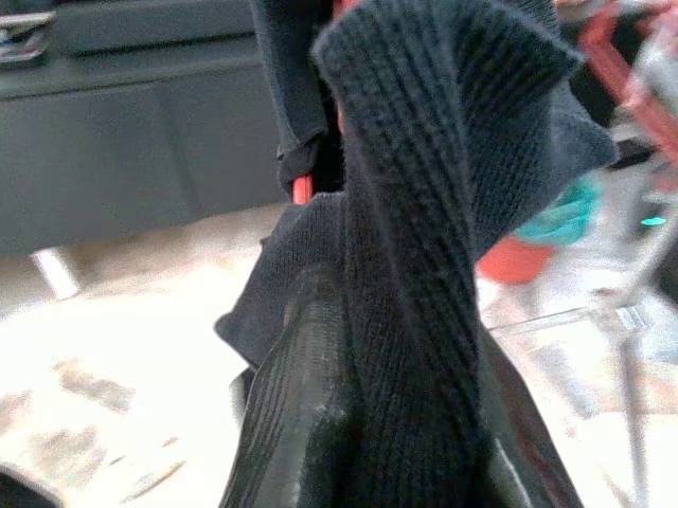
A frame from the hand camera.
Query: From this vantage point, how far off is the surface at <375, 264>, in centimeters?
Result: 6.1 centimeters
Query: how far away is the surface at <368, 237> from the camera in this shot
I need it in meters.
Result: 0.061 meters
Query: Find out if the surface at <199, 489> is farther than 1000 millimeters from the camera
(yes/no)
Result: no
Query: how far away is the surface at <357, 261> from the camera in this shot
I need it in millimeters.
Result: 63 millimeters
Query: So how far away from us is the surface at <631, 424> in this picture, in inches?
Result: 24.0 inches
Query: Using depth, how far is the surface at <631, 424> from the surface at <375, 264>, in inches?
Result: 28.7 inches
